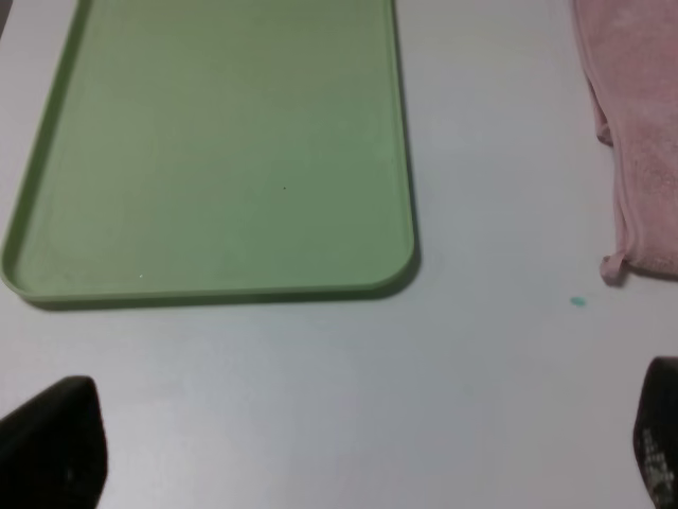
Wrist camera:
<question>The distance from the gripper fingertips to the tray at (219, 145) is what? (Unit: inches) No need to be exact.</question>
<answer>14in.</answer>
